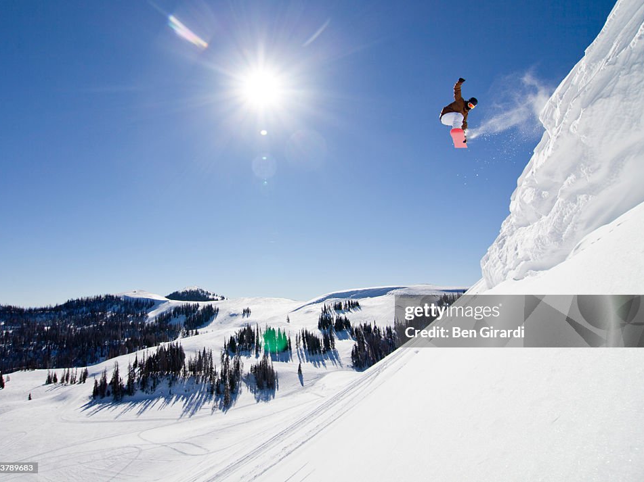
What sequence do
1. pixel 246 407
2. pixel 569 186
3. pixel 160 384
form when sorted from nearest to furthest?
pixel 569 186 < pixel 246 407 < pixel 160 384

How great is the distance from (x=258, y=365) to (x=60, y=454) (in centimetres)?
3679

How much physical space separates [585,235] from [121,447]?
4327 centimetres

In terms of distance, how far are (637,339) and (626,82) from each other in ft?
28.3

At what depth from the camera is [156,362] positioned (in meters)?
68.1

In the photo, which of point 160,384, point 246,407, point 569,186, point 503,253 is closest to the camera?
point 569,186

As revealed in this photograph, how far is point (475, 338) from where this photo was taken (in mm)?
7800

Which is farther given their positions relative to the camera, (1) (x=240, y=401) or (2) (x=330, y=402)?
(1) (x=240, y=401)

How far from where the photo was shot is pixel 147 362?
66707 millimetres

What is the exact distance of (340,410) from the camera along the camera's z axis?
10.7m

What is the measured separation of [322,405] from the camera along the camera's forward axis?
1467cm

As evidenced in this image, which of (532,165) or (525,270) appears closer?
(525,270)

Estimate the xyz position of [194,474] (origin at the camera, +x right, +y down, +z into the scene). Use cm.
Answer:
(-638, 1174, 1442)

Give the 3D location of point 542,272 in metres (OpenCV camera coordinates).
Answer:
(7.80, 1.10, 9.90)

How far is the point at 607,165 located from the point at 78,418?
7022cm

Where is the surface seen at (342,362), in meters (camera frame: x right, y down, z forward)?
(5.74, 33.95, 79.15)

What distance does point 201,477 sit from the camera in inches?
480

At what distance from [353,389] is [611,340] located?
12112mm

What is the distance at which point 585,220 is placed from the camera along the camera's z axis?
29.8 feet

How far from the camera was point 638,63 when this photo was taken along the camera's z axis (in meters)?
7.71

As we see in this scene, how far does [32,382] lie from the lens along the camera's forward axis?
245 feet

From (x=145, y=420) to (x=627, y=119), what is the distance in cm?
6255

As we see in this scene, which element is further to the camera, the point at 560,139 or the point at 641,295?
the point at 560,139
